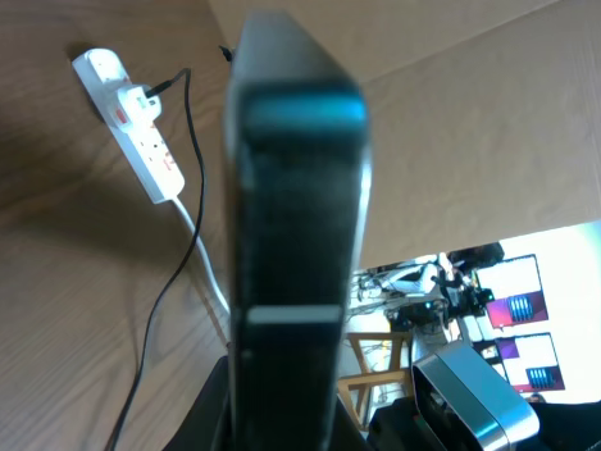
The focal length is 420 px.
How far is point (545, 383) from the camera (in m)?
2.891
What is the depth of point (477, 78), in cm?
75.3
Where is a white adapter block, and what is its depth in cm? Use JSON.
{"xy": [130, 110], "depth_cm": 49.7}
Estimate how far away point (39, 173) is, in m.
0.433
